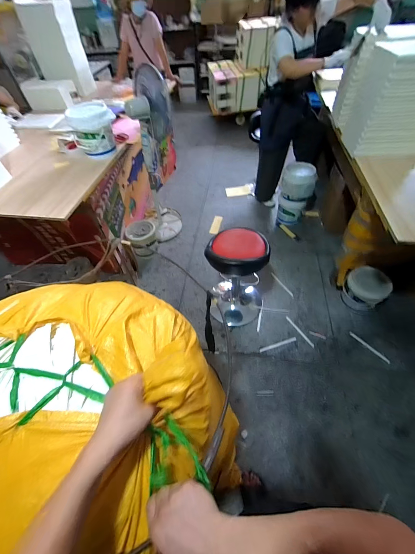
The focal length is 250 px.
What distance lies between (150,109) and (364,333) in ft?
6.489

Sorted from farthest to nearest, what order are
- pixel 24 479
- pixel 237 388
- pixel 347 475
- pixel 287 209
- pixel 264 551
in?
1. pixel 287 209
2. pixel 237 388
3. pixel 347 475
4. pixel 24 479
5. pixel 264 551

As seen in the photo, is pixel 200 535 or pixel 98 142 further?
pixel 98 142

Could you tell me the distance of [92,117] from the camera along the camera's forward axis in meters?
1.408

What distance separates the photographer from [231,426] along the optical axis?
110.5 cm

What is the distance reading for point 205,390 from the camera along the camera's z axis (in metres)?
0.575

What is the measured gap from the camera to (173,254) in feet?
6.666

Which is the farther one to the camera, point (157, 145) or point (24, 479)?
point (157, 145)

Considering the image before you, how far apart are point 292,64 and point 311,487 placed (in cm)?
221.0

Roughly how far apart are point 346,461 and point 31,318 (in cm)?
142.5

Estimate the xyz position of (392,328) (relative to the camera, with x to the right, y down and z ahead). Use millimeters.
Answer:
(1107, 309, 1489)

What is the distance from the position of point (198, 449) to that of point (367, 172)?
1.461 meters

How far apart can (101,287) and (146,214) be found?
1.827 m

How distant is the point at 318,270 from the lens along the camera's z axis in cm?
189.9

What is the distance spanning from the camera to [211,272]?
6.288 feet

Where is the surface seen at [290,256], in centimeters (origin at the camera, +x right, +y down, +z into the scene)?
(67.5, -16.5, 203.8)

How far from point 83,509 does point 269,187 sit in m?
2.350

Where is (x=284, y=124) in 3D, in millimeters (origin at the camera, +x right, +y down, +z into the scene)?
(575, -1138, 1885)

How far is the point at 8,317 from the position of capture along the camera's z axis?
1.918 ft

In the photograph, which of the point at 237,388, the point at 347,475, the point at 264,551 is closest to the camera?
the point at 264,551

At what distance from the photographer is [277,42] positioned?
1.463 meters

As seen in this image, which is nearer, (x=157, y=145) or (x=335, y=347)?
(x=335, y=347)

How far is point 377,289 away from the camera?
1562 mm
